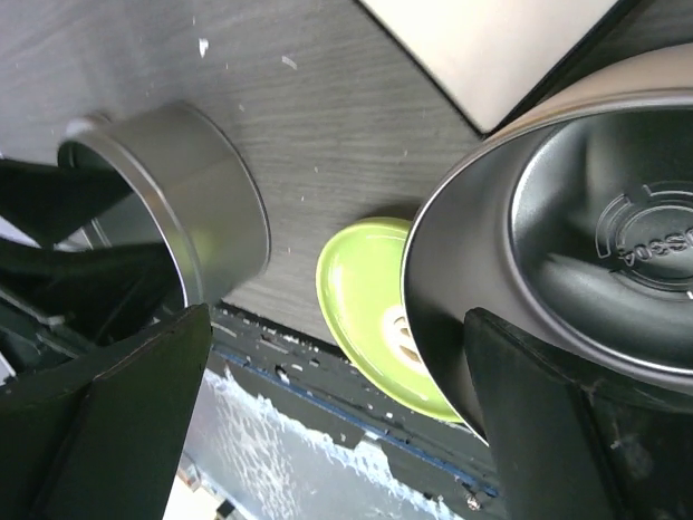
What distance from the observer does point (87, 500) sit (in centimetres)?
7.9

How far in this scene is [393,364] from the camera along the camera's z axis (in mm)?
239

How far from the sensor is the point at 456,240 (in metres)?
0.145

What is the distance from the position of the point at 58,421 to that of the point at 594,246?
159 millimetres

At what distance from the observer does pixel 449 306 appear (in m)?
0.150

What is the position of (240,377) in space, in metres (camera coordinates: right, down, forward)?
(-0.104, 0.116, 0.430)

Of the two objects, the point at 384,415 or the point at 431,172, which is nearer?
the point at 431,172

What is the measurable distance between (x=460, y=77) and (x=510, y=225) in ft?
0.192

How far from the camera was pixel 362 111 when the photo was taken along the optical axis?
18.8cm

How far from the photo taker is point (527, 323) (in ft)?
0.542

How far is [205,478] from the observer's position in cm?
80.0

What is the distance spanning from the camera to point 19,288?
0.593 feet

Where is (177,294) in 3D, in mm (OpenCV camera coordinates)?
(-100, 20, 258)

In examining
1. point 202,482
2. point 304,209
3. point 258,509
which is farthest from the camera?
point 202,482

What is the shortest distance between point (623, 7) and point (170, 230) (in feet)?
0.673

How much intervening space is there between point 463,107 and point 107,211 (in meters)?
0.299

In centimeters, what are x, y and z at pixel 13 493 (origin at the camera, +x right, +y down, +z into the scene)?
(-4.9, 3.5, 6.4)

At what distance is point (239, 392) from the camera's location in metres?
0.453

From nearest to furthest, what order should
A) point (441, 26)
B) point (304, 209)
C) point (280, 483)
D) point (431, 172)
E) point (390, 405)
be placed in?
1. point (441, 26)
2. point (431, 172)
3. point (304, 209)
4. point (390, 405)
5. point (280, 483)

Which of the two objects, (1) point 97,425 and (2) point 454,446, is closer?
(1) point 97,425

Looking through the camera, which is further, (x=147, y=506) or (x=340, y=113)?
(x=340, y=113)

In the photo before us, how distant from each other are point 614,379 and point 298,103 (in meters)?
0.176

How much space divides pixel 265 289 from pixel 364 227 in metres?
0.142
